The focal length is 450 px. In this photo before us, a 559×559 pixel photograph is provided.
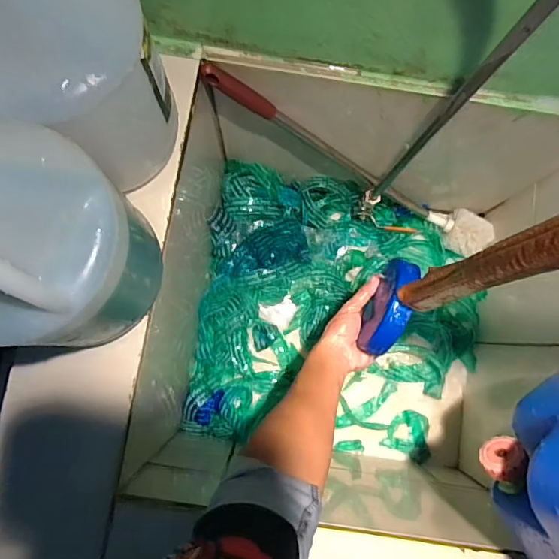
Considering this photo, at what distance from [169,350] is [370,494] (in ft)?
1.412

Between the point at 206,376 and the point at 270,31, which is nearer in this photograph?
the point at 270,31

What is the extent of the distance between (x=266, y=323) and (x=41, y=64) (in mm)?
580

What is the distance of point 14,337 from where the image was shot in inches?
11.22

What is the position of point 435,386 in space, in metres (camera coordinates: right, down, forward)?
(0.275, 0.189, 0.800)

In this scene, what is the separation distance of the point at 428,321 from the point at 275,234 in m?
0.317

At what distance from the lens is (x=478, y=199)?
82.4 cm

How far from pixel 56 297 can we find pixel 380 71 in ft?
1.375

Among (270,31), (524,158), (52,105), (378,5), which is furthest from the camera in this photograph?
(524,158)

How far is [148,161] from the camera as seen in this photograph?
44.0 centimetres

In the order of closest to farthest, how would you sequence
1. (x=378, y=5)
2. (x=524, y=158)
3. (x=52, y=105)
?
(x=52, y=105)
(x=378, y=5)
(x=524, y=158)

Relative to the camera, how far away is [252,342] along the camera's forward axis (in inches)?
32.24

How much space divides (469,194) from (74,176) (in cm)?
72.7

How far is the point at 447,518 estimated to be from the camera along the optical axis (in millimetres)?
770

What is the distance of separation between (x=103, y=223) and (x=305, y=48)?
321mm

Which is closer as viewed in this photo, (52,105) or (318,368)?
(52,105)

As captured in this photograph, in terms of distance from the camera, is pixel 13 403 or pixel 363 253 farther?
pixel 363 253

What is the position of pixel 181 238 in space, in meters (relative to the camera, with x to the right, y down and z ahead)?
(-0.166, -0.069, 0.767)

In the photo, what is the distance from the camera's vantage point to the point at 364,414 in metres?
0.807

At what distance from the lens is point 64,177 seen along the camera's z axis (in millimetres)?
276

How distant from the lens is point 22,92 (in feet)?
0.987

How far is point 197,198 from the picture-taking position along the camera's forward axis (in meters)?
0.764

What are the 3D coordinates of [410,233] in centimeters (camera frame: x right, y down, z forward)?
(23.6, -8.3, 81.7)
